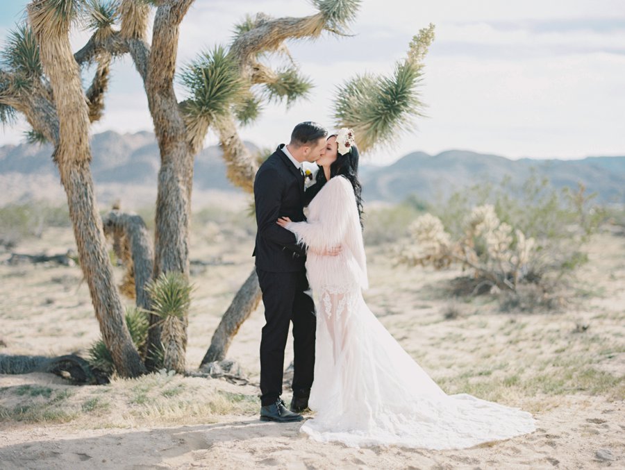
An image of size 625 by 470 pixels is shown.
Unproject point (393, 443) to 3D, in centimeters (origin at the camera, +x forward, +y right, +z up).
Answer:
(387, 52, -134)

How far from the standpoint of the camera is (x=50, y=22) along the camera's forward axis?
5398 millimetres

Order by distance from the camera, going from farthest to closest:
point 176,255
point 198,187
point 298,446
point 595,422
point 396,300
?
point 198,187 → point 396,300 → point 176,255 → point 595,422 → point 298,446

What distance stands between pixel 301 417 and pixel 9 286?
41.6 feet

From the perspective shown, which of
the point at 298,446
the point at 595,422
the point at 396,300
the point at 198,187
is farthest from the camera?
the point at 198,187

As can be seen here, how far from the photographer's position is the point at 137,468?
3533 millimetres

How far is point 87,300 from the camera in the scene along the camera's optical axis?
12.9m

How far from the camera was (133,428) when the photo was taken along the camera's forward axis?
4453 mm

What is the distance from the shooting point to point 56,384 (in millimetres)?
6500

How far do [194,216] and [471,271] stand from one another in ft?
76.2

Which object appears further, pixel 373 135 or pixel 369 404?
pixel 373 135

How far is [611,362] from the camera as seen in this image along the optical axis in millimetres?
6984

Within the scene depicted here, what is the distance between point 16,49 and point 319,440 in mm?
5553

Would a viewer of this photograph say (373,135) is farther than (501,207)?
No

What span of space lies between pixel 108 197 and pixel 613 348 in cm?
5766

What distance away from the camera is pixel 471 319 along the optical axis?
34.4 ft

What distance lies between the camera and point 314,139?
14.4 ft

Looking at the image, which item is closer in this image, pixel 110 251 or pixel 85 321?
pixel 110 251

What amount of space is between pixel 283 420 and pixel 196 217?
30.5 meters

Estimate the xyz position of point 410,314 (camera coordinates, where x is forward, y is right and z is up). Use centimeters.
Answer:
(1127, 184, -149)

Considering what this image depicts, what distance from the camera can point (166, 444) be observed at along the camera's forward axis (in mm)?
3926

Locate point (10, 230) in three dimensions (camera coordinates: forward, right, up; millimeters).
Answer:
(22188, -11205, 180)

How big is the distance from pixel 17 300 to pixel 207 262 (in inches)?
262
